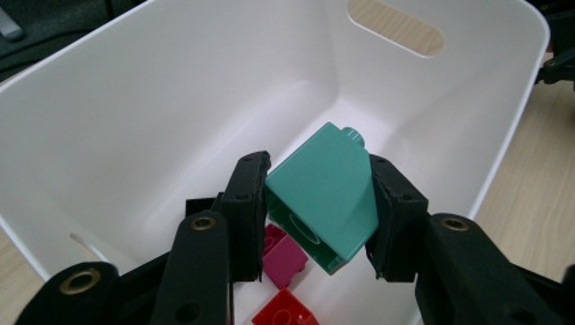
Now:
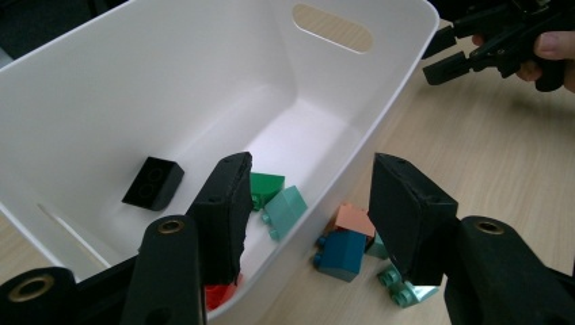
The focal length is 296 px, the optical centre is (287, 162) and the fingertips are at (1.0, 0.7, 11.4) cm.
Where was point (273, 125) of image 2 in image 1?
[309, 127]
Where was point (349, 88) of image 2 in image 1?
[402, 93]
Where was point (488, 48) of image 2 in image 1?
[567, 59]
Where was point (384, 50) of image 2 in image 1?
[456, 56]
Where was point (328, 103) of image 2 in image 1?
[374, 107]
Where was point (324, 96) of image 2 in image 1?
[370, 99]
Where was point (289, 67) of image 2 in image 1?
[333, 63]
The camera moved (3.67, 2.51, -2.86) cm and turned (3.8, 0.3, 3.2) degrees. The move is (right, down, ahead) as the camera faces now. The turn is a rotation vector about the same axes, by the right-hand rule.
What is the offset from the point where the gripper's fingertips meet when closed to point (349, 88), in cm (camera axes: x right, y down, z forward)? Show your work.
Same point in image 1: (402, 93)
Lens distortion: small
With the camera's turn undone = (402, 93) rotated by (-3.8, -0.3, -3.2) degrees = (395, 107)
Parallax in x = 395 − 349 = 46 px
Pixels from centre = 395 − 287 = 108 px
Depth = (focal length × move right − pixels from centre × move ahead) ÷ parallax = (296 × 3.67 − 108 × (-2.86)) ÷ 46 = (1086.32 − (-308.88)) ÷ 46 = 1395.2 ÷ 46 = 30.3 cm
Right of the camera = (x − centre x) × depth ÷ focal length = (349 − 287) × 30.3 ÷ 296 = 6.3 cm
Down from the camera = (y − centre y) × depth ÷ focal length = (88 − 162) × 30.3 ÷ 296 = -7.6 cm
From the fingertips = (right, down, depth) − fingertips = (6.3, -7.6, 30.3) − (1.0, 0.7, 11.4) = (5.3, -8.3, 18.9) cm
If I closed now, would that point be between the fingertips? no
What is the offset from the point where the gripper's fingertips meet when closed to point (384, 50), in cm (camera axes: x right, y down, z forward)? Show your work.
Same point in image 1: (456, 56)
Lens distortion: small
With the camera's turn undone = (456, 56) rotated by (-3.8, -0.3, -3.2) degrees = (445, 69)
Parallax in x = 445 − 384 = 61 px
Pixels from centre = 445 − 287 = 158 px
Depth = (focal length × move right − pixels from centre × move ahead) ÷ parallax = (296 × 3.67 − 158 × (-2.86)) ÷ 61 = (1086.32 − (-451.88)) ÷ 61 = 1538.2 ÷ 61 = 25.2 cm
Right of the camera = (x − centre x) × depth ÷ focal length = (384 − 287) × 25.2 ÷ 296 = 8.3 cm
Down from the camera = (y − centre y) × depth ÷ focal length = (50 − 162) × 25.2 ÷ 296 = -9.5 cm
From the fingertips = (right, down, depth) − fingertips = (8.3, -9.5, 25.2) − (1.0, 0.7, 11.4) = (7.3, -10.2, 13.8) cm
If I closed now, would that point be between the fingertips? no
